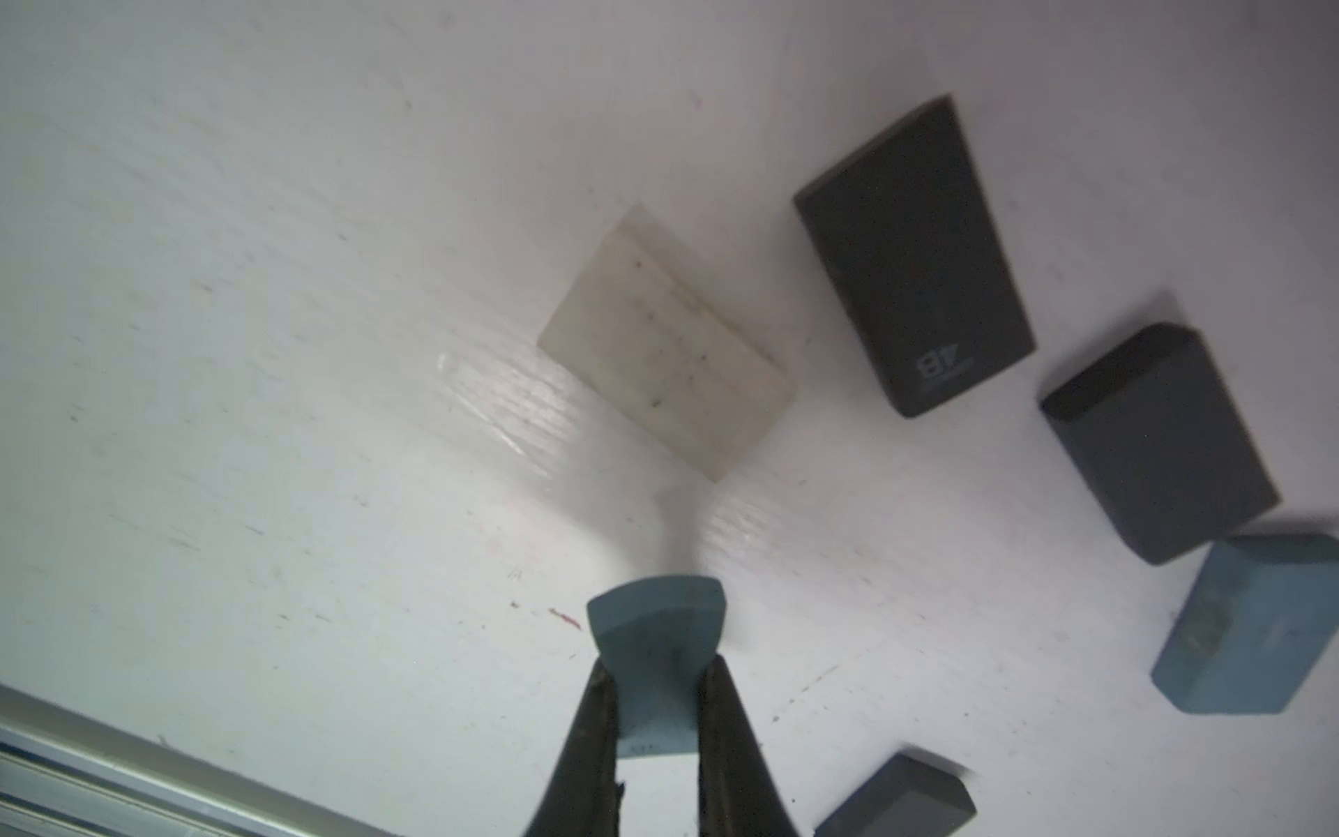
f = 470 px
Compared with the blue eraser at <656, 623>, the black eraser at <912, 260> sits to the right in the photo.
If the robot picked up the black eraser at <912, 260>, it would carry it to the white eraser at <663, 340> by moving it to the left in the frame.
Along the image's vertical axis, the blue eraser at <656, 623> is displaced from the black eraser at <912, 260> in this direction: down.
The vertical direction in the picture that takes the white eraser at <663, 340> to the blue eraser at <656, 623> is down.
